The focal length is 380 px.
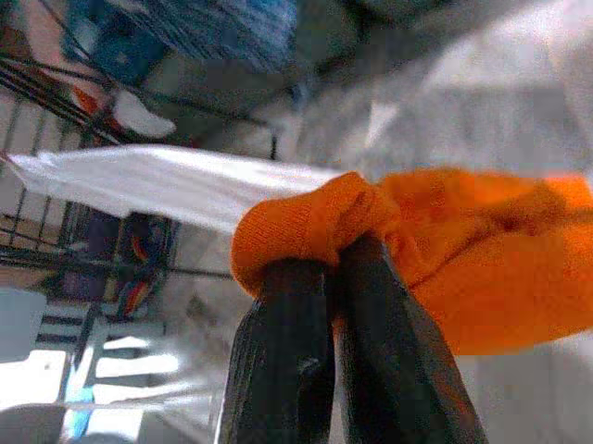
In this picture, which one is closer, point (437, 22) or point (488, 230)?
point (488, 230)

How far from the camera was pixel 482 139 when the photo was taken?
2.629 ft

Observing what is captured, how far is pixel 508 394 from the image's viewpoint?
66.6 centimetres

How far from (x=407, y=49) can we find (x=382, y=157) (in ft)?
0.97

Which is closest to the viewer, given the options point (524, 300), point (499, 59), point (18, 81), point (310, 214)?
point (310, 214)

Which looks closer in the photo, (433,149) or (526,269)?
(526,269)

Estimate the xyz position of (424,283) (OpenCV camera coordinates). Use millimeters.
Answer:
(35, 17, 103)

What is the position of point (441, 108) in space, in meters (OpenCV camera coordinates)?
(0.335, -0.267, 0.875)

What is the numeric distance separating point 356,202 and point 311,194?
10 millimetres

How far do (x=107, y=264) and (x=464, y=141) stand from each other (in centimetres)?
97.0

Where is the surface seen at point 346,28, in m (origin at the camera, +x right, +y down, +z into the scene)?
(0.124, -0.508, 0.973)

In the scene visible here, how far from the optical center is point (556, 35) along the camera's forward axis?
2.478ft

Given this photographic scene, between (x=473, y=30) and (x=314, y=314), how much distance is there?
101.2 centimetres

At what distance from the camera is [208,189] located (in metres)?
0.54

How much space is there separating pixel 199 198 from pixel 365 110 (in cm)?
63.5

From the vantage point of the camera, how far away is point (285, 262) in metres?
0.07

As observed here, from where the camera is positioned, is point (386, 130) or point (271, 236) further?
point (386, 130)

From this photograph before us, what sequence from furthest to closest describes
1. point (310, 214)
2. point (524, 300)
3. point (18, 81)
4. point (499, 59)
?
point (18, 81) > point (499, 59) > point (524, 300) > point (310, 214)

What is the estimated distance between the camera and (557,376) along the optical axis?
0.62m

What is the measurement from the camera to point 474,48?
2.807 feet

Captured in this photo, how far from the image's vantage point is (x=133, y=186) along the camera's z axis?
1.747ft

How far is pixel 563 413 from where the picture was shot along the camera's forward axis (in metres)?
0.61

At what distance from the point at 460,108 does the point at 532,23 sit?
0.718 feet
